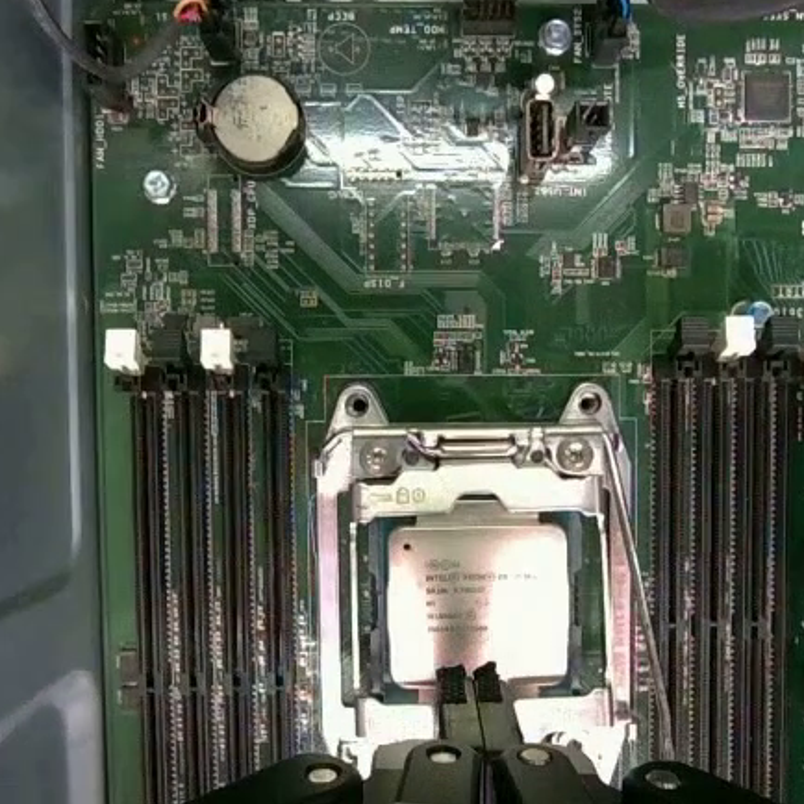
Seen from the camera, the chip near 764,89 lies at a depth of 17.6 cm.
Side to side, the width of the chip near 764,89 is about 1.1 cm.
